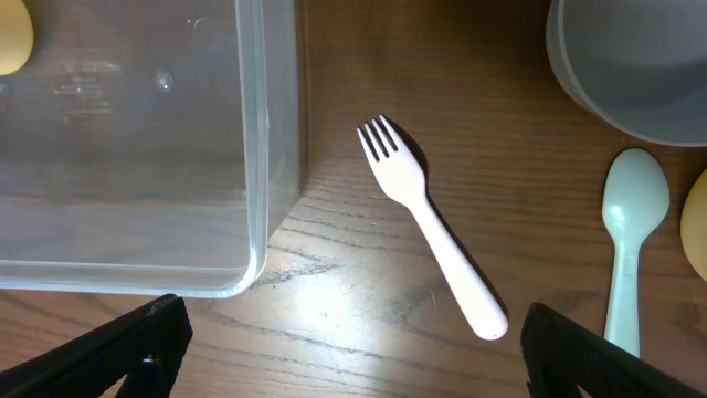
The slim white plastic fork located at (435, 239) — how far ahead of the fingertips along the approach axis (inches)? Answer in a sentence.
The approach depth from the fingertips to the slim white plastic fork located at (435, 239) is about 4.8 in.
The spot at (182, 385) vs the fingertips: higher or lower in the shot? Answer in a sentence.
In the shot, the spot at (182, 385) appears lower than the fingertips.
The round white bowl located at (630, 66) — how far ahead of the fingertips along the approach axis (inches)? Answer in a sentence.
The approach depth from the fingertips to the round white bowl located at (630, 66) is about 5.2 in.
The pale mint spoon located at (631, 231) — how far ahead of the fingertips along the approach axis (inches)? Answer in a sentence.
The approach depth from the fingertips to the pale mint spoon located at (631, 231) is about 4.2 in.
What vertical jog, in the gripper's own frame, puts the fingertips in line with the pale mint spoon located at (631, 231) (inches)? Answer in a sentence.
The up/down offset of the pale mint spoon located at (631, 231) from the tool axis, in gripper coordinates, is 1.2 in down.
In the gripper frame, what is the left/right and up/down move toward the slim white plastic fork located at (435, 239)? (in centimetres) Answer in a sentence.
The in-plane displacement from the gripper axis to the slim white plastic fork located at (435, 239) amounts to 5.3 cm right and 4.5 cm down.
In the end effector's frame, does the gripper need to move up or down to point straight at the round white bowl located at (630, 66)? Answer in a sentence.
In the gripper frame, pointing straight at the round white bowl located at (630, 66) requires the gripper to move up.
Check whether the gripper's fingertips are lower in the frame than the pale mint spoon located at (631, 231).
Yes.
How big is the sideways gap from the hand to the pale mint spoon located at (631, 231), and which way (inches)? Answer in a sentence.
The side-to-side move that centers the gripper on the pale mint spoon located at (631, 231) is 6.3 in right.
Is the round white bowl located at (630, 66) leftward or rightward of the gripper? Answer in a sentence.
Relative to my fingers, the round white bowl located at (630, 66) is on my right.
